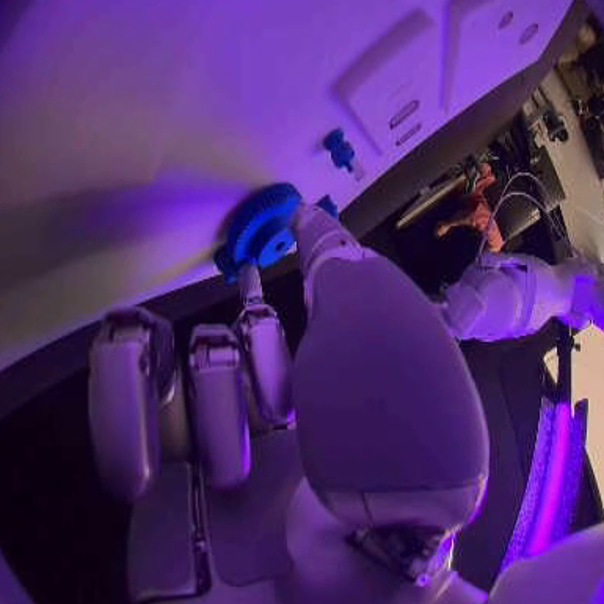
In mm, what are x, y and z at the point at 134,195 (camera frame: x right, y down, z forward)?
(-66, -34, 64)

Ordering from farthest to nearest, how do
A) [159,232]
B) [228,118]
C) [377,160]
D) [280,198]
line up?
[377,160] > [280,198] > [159,232] > [228,118]

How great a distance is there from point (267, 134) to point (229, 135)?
0.063ft

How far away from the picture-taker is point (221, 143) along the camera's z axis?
7.4 centimetres

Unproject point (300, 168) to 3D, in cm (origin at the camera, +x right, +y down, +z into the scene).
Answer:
(-0.1, -6.8, 12.6)

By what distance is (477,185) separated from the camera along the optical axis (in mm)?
1053

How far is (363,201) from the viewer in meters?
0.281

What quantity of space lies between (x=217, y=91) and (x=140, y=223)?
0.059 m

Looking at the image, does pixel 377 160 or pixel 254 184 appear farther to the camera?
pixel 377 160

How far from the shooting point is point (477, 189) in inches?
42.24

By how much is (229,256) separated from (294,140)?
8.4cm

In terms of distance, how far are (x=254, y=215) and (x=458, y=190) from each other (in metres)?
1.667

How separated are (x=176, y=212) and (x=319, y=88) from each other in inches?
3.18

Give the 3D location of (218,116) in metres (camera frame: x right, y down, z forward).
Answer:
(-0.030, -0.053, 0.061)

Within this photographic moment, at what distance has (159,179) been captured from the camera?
6.8 cm

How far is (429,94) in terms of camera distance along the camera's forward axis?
9.9cm

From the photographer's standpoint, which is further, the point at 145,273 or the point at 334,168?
the point at 334,168

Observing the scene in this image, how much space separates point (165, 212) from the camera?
8.5 centimetres

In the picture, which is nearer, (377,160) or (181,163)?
(181,163)

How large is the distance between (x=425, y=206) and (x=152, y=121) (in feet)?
5.351

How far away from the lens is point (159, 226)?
8.9 cm

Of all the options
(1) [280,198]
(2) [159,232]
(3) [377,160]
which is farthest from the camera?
(3) [377,160]

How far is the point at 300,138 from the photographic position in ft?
0.326
